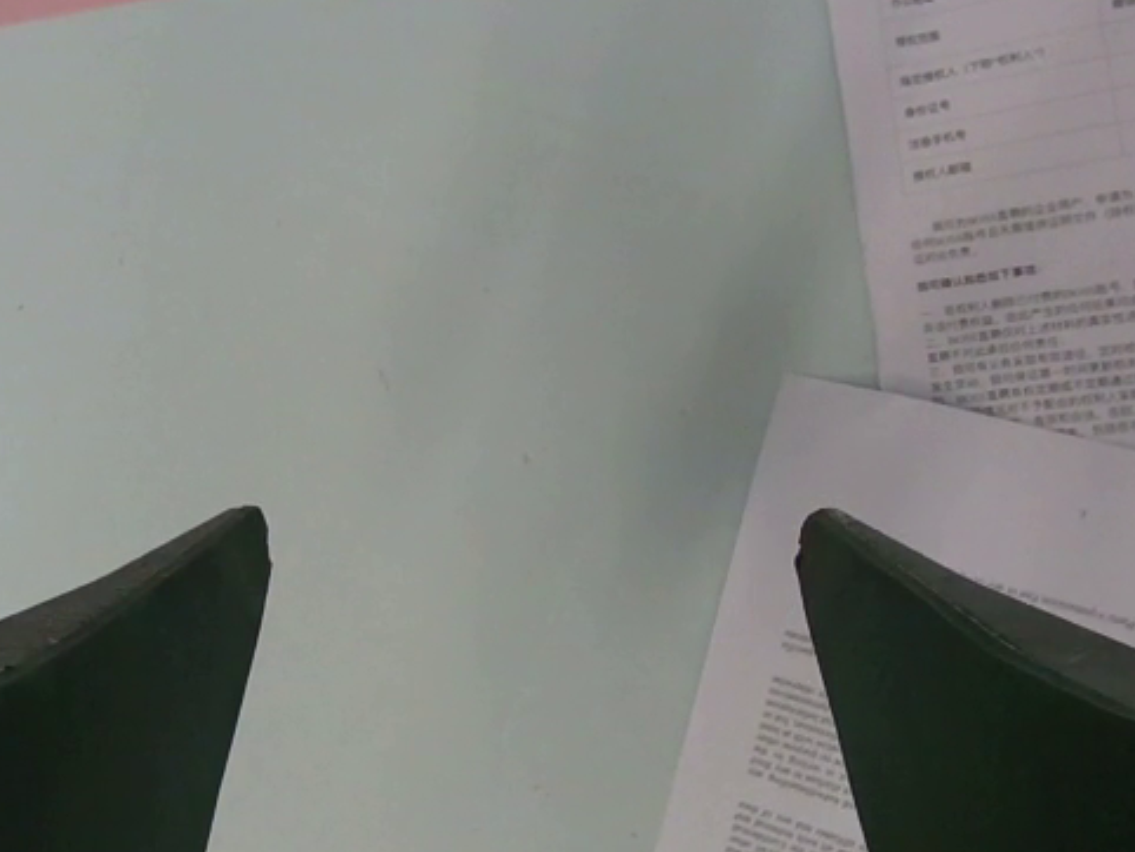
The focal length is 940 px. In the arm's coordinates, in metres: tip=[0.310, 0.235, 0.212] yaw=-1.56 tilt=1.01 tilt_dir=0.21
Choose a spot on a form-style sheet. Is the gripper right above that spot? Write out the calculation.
Form-style sheet: at (1046, 135)
Where the gripper would land: (709, 503)
Offset right in the picture ≈ 0.115 m
Offset up in the picture ≈ 0.121 m
Picture right, in the arm's axes = (cos(yaw), sin(yaw)) = (cos(-1.56), sin(-1.56)) = (0.011, -1.000)
Picture up, in the arm's axes = (-sin(yaw), cos(yaw)) = (1.000, 0.011)
Move = offset right * picture right + offset up * picture up = 0.115 * (0.011, -1.000) + 0.121 * (1.000, 0.011) = (0.122, -0.114) m
Goal = tip + move = (0.310, 0.235) + (0.122, -0.114) = (0.432, 0.121) m
Distance to move = sqrt(0.122^2 + (-0.114)^2) = 0.167 m
Lined up (within 0.02 m)? 0.167 >= 0.02, so no
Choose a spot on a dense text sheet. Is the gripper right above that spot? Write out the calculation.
Dense text sheet: at (792, 759)
Where the gripper would land: (709, 503)
Offset right in the picture ≈ 0.026 m
Offset up in the picture ≈ -0.090 m
Picture right, in the arm's axes = (cos(yaw), sin(yaw)) = (cos(-1.56), sin(-1.56)) = (0.011, -1.000)
Picture up, in the arm's axes = (-sin(yaw), cos(yaw)) = (1.000, 0.011)
Move = offset right * picture right + offset up * picture up = 0.026 * (0.011, -1.000) + (-0.090) * (1.000, 0.011) = (-0.090, -0.027) m
Goal = tip + move = (0.310, 0.235) + (-0.090, -0.027) = (0.220, 0.208) m
Distance to move = sqrt((-0.090)^2 + (-0.027)^2) = 0.094 m
Lined up (within 0.02 m)? 0.094 >= 0.02, so no
